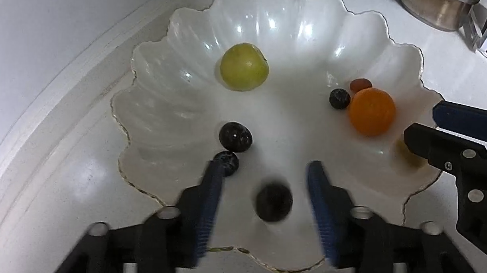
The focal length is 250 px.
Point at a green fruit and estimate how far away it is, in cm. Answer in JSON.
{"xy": [243, 65], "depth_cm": 22.5}
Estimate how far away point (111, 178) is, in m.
0.206
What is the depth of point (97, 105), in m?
0.259
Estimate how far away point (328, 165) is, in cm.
20.8
